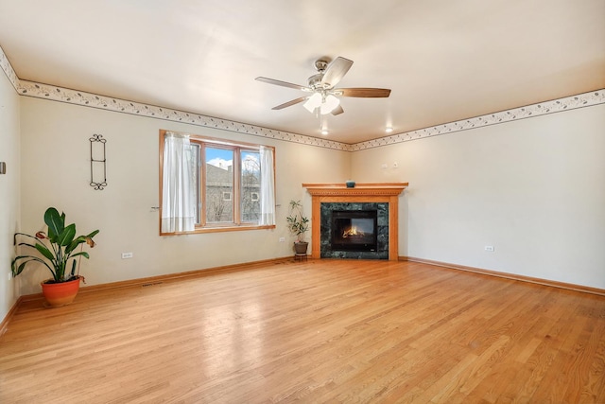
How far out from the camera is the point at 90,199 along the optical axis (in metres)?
3.63

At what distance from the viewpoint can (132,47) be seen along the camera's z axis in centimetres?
254

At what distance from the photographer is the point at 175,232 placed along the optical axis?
4230 mm

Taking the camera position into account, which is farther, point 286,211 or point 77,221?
point 286,211

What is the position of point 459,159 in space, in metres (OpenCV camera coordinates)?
(2.85, -0.77, 4.89)

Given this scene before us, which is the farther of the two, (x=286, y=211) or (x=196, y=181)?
(x=286, y=211)

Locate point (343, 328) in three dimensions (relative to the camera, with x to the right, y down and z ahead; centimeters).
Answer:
(39, 120, 255)

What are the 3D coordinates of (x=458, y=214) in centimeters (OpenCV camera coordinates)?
(284, 22, 491)

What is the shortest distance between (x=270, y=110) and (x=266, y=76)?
3.91ft

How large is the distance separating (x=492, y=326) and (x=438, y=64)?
2.69 metres

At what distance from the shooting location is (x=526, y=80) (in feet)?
10.6

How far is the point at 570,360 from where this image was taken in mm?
2043

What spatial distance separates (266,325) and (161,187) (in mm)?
2785

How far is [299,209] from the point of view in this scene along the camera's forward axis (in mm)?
5797

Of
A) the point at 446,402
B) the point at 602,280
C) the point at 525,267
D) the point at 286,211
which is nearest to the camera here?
the point at 446,402

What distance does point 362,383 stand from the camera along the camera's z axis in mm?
1794

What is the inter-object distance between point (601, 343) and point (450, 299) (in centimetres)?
126

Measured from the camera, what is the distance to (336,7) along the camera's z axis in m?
1.99

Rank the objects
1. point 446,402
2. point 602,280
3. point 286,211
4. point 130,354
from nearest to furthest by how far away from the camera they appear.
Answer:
point 446,402
point 130,354
point 602,280
point 286,211

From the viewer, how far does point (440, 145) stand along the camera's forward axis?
516cm

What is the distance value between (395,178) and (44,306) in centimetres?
598

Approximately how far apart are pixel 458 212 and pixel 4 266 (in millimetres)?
6225

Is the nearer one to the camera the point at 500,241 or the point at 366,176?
the point at 500,241
